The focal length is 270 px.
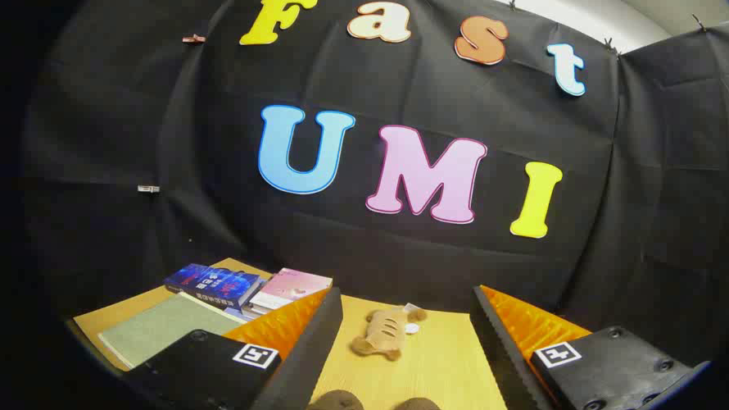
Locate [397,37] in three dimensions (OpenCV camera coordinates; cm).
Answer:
(9.2, -68.6, 78.4)

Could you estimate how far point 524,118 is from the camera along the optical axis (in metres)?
0.770

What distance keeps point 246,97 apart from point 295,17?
43.9cm

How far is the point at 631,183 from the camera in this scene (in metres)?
0.663

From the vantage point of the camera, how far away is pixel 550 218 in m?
0.795

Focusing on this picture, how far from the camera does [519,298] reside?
837mm

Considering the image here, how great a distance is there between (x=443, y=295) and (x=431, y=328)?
21.3cm

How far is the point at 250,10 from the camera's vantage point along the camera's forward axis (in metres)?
0.868

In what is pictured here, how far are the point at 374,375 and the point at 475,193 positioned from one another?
2.224 ft

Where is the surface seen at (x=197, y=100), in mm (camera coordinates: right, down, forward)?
(-777, -494, 950)

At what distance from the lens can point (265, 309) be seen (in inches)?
21.80

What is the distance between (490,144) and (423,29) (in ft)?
1.813

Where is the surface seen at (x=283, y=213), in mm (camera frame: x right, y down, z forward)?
(-284, 38, 917)

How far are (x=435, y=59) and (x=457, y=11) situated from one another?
308mm

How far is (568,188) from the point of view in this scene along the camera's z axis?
77.6 centimetres

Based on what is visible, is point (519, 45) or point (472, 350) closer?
point (472, 350)

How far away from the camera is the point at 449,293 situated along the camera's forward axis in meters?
0.855

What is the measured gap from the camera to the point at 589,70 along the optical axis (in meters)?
0.705

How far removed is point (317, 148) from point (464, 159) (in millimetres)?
484

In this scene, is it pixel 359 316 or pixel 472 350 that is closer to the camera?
pixel 472 350
